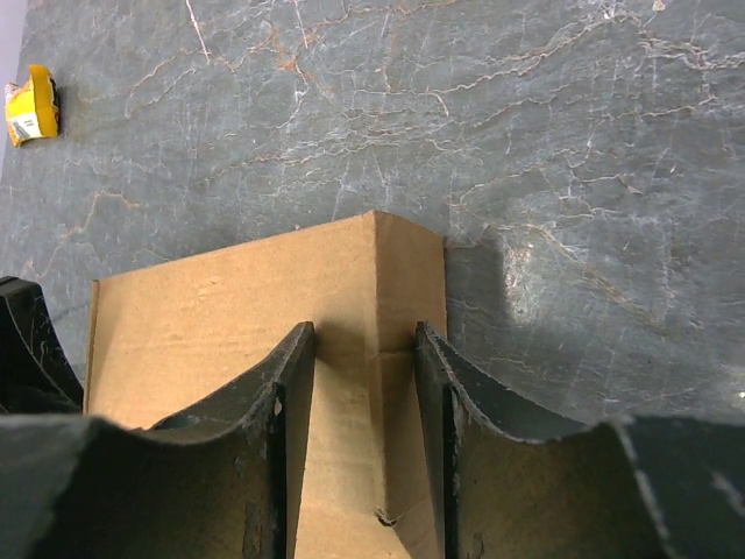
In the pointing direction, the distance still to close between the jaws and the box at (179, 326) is 2.7 cm.
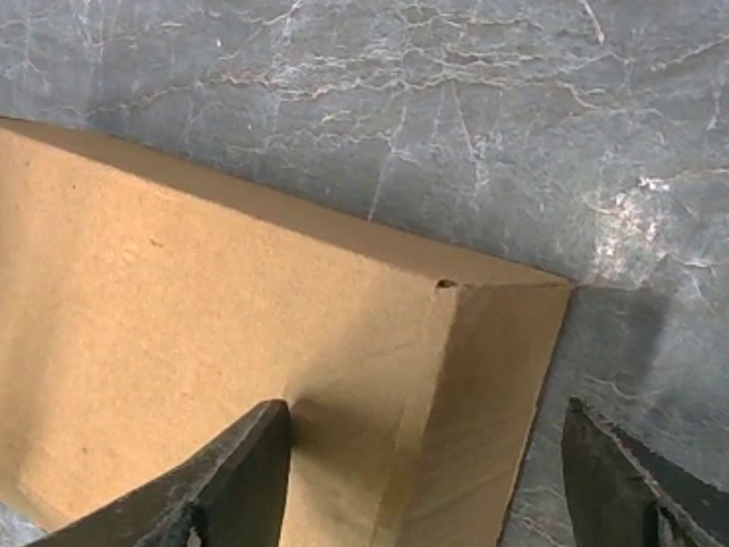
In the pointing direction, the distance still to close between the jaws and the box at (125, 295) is 3.9 cm.
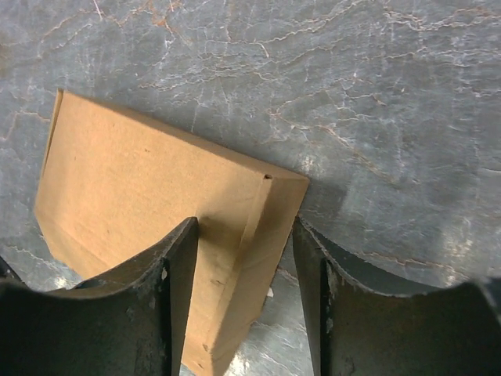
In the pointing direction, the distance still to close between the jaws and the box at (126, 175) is 3.9 cm.
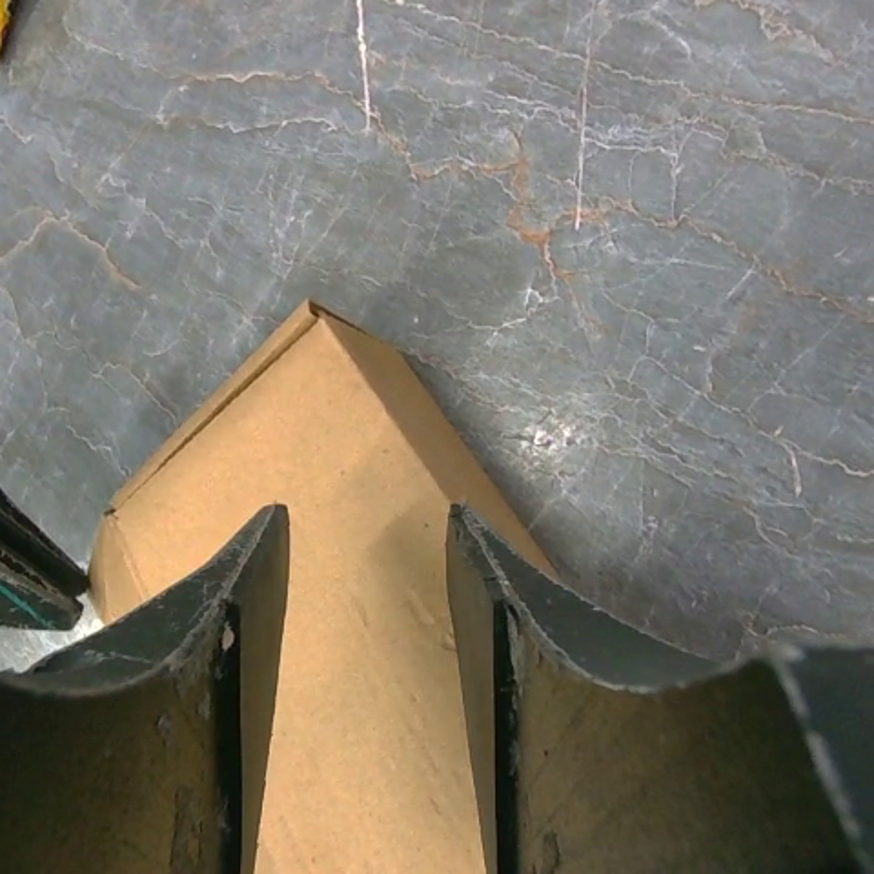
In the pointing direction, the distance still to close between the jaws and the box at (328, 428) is 3.7 cm.
